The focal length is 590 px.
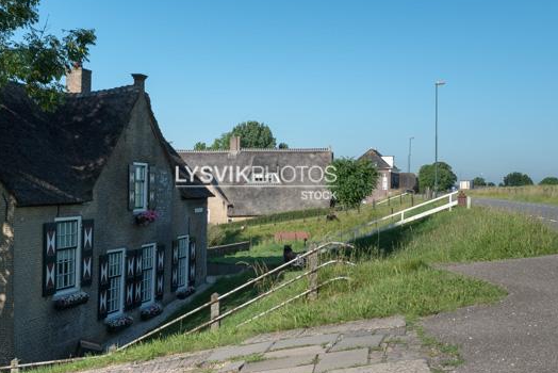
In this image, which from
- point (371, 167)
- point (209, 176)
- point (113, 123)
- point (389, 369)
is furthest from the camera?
point (209, 176)

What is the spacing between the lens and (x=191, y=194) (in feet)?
75.4

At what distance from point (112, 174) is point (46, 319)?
4.92 meters

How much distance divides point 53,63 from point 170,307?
35.1 ft

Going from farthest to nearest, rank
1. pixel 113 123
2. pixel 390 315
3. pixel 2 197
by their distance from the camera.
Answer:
pixel 113 123
pixel 2 197
pixel 390 315

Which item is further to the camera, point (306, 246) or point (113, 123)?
point (306, 246)

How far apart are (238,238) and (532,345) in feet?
104

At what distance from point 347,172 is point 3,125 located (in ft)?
84.5

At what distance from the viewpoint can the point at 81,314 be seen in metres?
15.9

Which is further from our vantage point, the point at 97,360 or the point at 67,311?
the point at 67,311

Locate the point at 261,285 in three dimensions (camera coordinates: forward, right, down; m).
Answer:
(16.88, -0.51, 2.83)

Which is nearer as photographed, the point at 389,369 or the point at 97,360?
the point at 389,369

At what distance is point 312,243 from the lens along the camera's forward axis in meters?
13.1

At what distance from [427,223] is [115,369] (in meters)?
15.1

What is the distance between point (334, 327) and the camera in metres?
9.50

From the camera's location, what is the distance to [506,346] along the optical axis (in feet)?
25.3

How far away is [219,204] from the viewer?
4847 cm

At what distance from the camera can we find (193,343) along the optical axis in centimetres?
983

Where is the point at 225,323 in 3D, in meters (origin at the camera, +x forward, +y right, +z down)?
(12.94, -1.19, 3.02)

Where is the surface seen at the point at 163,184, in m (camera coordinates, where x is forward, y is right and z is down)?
(20.99, -4.15, -0.06)

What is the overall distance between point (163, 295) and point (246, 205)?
30.3m

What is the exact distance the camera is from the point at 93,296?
1644 cm

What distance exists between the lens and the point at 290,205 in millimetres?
50708
